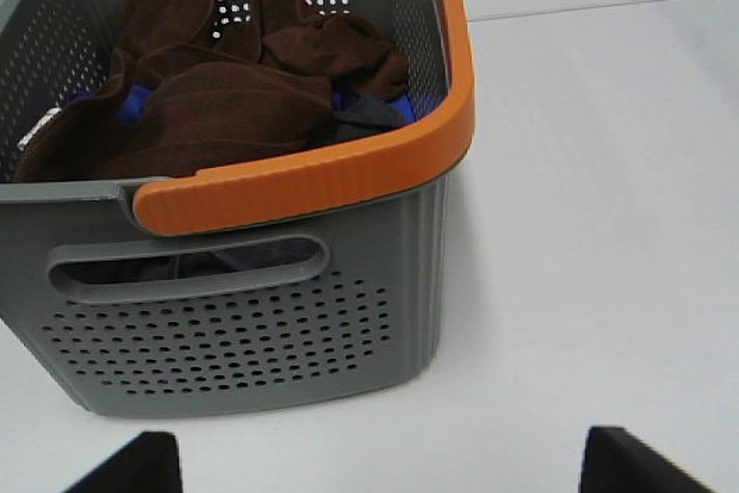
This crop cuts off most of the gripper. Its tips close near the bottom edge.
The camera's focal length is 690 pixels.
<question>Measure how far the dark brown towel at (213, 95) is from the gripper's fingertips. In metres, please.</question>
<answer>0.342 m</answer>
